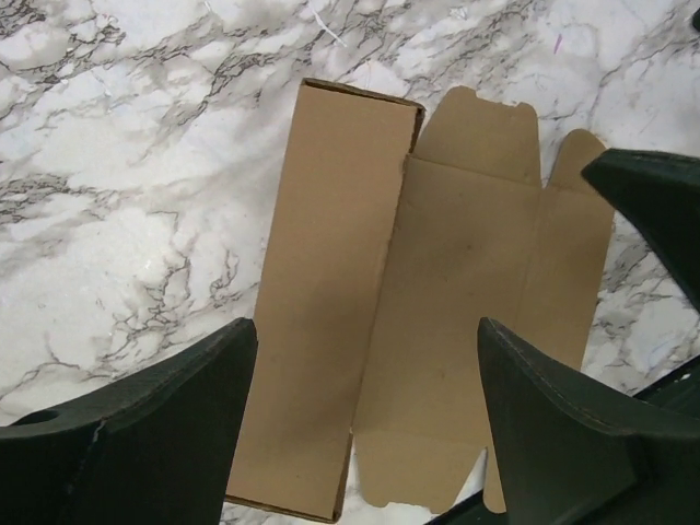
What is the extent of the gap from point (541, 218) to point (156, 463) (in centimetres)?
26.7

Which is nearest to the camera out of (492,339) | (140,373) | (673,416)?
(673,416)

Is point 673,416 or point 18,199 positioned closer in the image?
point 673,416

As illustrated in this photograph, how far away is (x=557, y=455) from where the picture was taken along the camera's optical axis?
0.079 m

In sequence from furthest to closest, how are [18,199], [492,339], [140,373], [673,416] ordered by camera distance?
[18,199] > [492,339] > [140,373] > [673,416]

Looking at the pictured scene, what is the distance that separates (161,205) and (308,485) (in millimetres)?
178

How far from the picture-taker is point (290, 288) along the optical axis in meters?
0.196

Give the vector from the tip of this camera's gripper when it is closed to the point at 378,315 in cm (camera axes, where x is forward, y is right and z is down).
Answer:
(14.4, 1.3, 1.2)

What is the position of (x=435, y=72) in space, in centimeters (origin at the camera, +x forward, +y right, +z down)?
(28.5, 5.2, -11.5)

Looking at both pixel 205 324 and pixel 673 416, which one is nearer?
pixel 673 416

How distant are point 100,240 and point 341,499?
0.648 feet

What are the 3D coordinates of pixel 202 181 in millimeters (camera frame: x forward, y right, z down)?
(283, -85, -47)

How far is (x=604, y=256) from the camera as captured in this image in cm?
29.6

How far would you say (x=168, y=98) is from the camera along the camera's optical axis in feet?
0.916

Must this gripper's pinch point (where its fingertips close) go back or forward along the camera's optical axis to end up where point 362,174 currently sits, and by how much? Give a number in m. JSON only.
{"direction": "forward", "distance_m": 0.042}

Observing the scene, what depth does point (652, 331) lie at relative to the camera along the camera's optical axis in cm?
30.2

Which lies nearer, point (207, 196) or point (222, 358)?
point (222, 358)

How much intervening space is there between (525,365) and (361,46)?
0.238m

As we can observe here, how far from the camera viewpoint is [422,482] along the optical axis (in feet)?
0.989

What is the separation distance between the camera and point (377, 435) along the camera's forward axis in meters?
0.298

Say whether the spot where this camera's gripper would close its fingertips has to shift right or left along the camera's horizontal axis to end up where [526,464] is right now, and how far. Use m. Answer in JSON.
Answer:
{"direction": "right", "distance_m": 0.032}

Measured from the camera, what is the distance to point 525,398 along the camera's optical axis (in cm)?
9.7

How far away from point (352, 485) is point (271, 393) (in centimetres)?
13.8

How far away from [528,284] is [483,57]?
14.4 centimetres

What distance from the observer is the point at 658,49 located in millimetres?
290

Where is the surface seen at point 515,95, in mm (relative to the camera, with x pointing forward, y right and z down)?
(288, 103, -104)

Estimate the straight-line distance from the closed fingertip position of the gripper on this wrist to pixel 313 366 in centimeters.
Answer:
5.6
